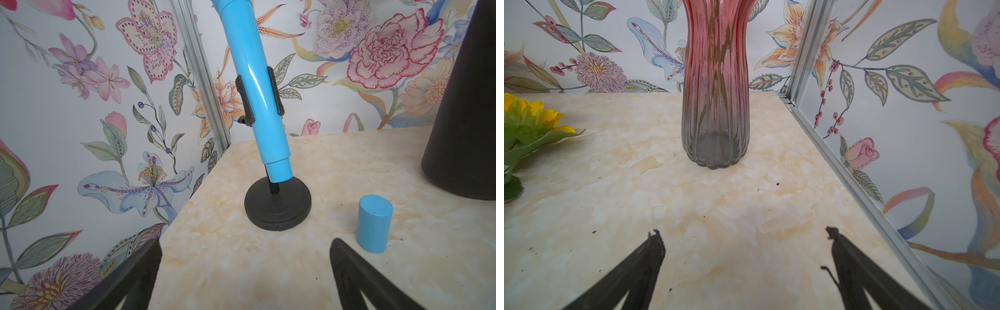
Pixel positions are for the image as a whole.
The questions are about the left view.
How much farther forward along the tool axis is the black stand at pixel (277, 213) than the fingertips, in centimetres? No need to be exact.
The black stand at pixel (277, 213): 13cm.
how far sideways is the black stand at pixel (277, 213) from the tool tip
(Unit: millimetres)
For the black stand at pixel (277, 213): 47mm right.
